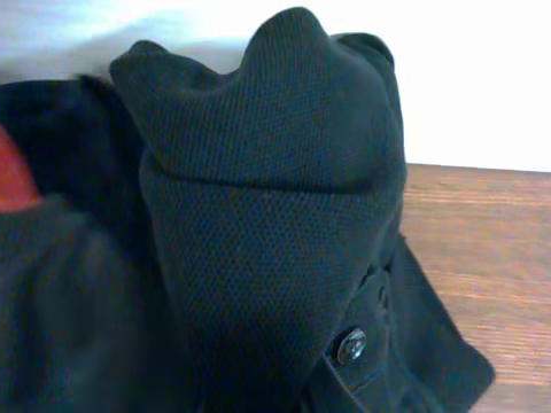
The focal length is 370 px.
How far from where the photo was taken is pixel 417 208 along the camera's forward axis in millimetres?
276

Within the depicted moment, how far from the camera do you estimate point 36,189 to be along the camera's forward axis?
18.5 centimetres

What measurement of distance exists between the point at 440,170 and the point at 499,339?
0.405 feet

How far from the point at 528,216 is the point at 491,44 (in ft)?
0.492

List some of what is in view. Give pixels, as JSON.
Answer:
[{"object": "black shirt", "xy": [269, 230]}, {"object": "dark button", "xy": [351, 343]}]

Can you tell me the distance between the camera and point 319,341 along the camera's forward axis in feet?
0.232

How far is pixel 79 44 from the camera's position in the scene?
189 mm

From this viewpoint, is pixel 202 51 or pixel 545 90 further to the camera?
pixel 545 90

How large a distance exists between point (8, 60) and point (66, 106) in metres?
0.049

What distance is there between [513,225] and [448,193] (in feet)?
0.165

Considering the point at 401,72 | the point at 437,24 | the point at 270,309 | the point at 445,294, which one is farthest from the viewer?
the point at 445,294

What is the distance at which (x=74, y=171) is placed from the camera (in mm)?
182

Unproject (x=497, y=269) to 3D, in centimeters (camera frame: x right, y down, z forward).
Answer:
(15.3, 4.3, 26.3)

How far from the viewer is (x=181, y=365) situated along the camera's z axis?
0.225 ft

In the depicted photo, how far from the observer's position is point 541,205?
0.283 metres

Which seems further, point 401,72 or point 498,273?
point 498,273

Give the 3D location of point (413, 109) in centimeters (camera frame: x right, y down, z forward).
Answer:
(8.5, -6.0, 23.3)

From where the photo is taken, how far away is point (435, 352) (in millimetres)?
227
